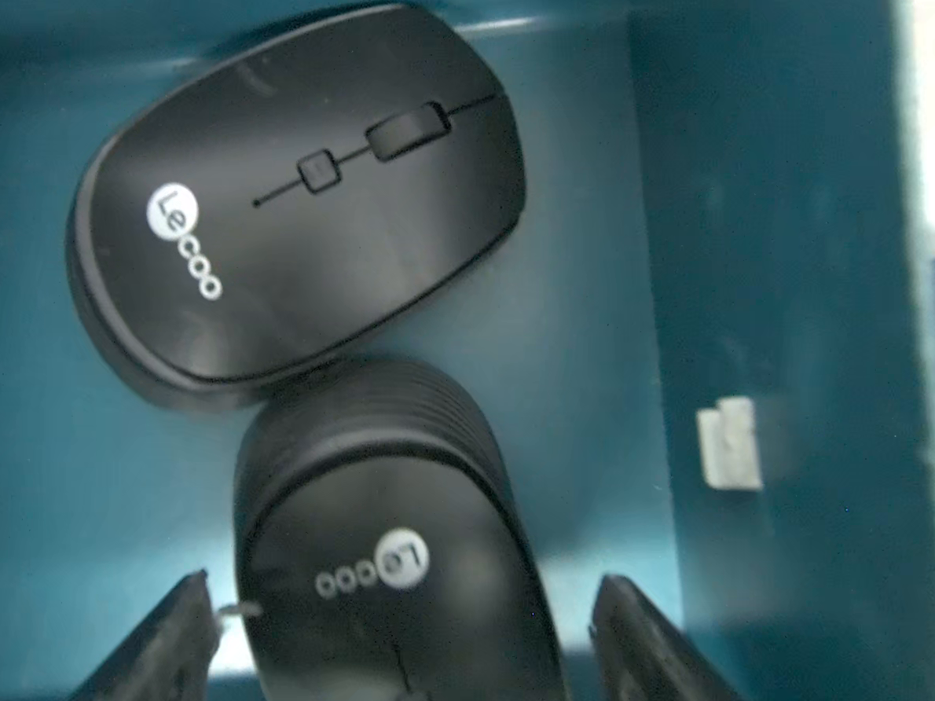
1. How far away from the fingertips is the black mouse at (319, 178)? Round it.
3 in
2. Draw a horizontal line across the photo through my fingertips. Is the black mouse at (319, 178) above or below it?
above
